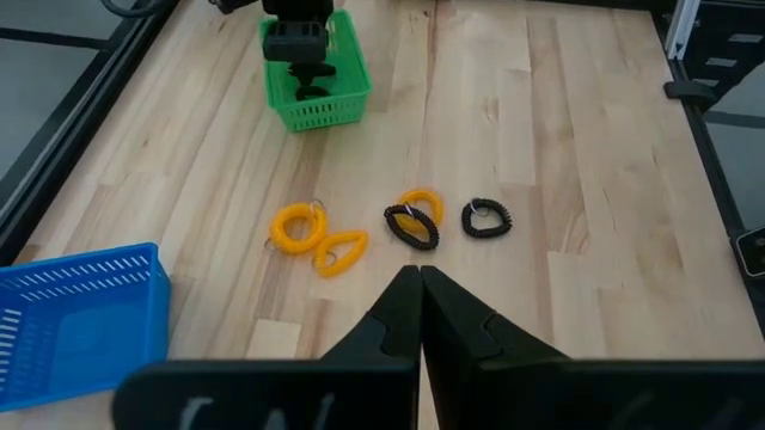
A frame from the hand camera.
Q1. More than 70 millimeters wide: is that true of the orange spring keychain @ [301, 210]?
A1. No

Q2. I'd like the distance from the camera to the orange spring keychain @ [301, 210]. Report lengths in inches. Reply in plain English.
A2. The estimated depth of the orange spring keychain @ [301, 210] from the camera is 15.6 inches.

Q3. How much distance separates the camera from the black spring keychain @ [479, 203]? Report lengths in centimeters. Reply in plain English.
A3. Along the camera's viewing axis, the black spring keychain @ [479, 203] is 41.5 centimeters out.

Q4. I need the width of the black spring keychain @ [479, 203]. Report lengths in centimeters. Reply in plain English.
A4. For the black spring keychain @ [479, 203], the width is 5.2 centimeters.

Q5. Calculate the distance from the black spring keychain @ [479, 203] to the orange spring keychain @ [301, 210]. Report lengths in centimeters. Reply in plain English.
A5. The black spring keychain @ [479, 203] and the orange spring keychain @ [301, 210] sit about 18.8 centimeters from each other.

